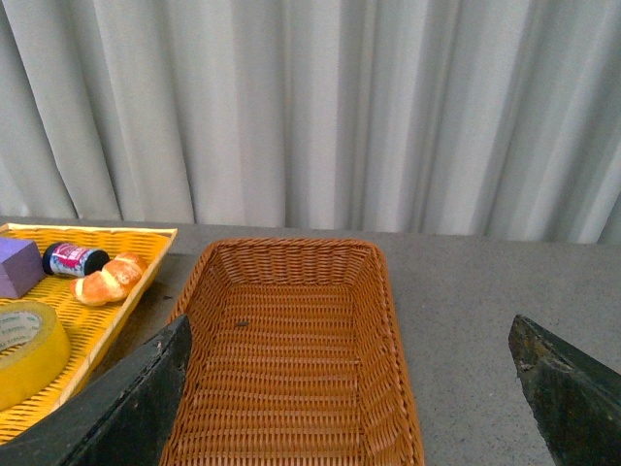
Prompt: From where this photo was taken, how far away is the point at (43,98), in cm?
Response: Roughly 59.7 cm

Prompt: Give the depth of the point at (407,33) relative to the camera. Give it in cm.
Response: Roughly 56.3 cm

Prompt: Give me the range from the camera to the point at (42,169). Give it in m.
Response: Roughly 0.681 m

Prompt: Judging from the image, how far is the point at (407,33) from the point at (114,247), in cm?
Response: Roughly 54.4 cm

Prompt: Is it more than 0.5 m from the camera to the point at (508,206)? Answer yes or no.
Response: Yes

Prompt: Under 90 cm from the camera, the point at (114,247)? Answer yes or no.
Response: Yes

